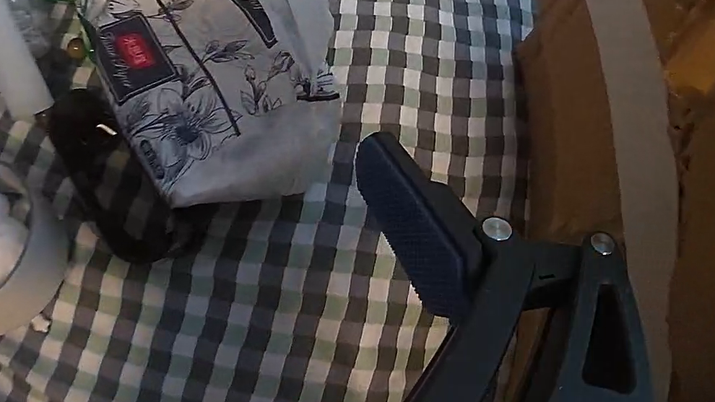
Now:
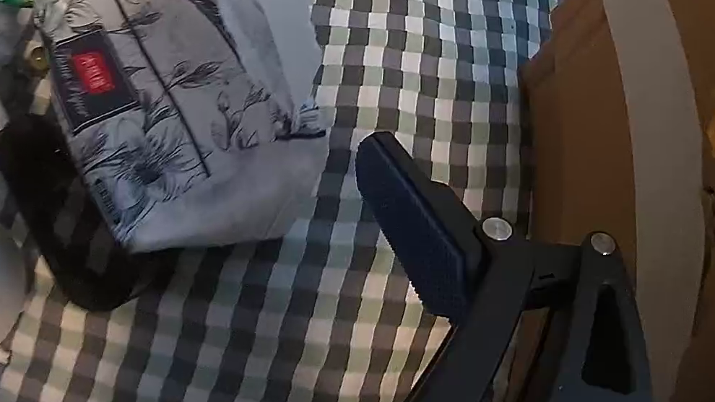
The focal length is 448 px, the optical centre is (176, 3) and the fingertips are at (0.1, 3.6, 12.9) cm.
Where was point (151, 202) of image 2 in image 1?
[190, 160]
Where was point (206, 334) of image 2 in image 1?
[236, 292]
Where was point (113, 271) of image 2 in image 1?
[149, 236]
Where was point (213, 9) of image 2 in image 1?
out of view
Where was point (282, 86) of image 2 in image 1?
[301, 57]
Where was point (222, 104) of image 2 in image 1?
[249, 75]
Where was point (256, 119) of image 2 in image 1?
[279, 87]
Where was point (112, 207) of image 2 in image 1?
[157, 164]
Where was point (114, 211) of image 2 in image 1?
[159, 167]
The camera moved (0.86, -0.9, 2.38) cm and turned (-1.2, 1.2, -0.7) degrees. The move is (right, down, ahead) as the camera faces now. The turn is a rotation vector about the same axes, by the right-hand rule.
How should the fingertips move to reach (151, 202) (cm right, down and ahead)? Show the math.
In image 1: (190, 160)
Lens distortion: too large to triangulate
Depth ≈ 12.3 cm
Right of the camera ≈ -0.7 cm
Down from the camera ≈ 5.9 cm
From the fingertips = (right, down, depth) - fingertips = (-0.7, 5.9, 12.3) - (0.1, 3.6, 12.9) = (-0.8, 2.3, -0.6) cm
Between the fingers? no
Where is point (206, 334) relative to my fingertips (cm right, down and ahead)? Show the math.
In image 1: (236, 292)
Lens distortion: too large to triangulate
Depth ≈ 13.5 cm
Right of the camera ≈ 1.2 cm
Down from the camera ≈ 12.5 cm
From the fingertips = (right, down, depth) - fingertips = (1.2, 12.5, 13.5) - (0.1, 3.6, 12.9) = (1.1, 8.9, 0.6) cm
Between the fingers? no
